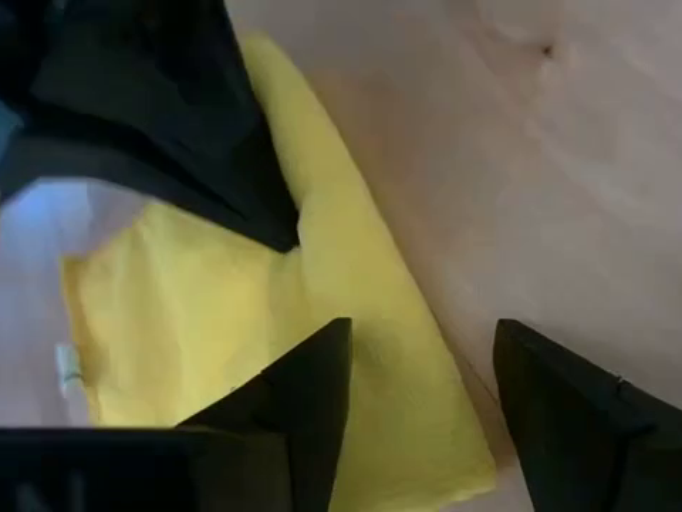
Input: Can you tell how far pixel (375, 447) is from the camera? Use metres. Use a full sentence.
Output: Looking through the camera, pixel (375, 447) is about 0.12 metres away.
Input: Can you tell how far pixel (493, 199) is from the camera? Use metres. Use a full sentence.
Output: Looking through the camera, pixel (493, 199) is about 0.11 metres away.
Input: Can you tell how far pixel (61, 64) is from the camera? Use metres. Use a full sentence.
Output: Looking through the camera, pixel (61, 64) is about 0.12 metres away.
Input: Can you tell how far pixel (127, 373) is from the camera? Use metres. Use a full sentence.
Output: Looking through the camera, pixel (127, 373) is about 0.22 metres away.
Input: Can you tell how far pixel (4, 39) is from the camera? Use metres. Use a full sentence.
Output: Looking through the camera, pixel (4, 39) is about 0.11 metres away.
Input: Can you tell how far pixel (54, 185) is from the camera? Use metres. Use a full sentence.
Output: Looking through the camera, pixel (54, 185) is about 0.33 metres away.
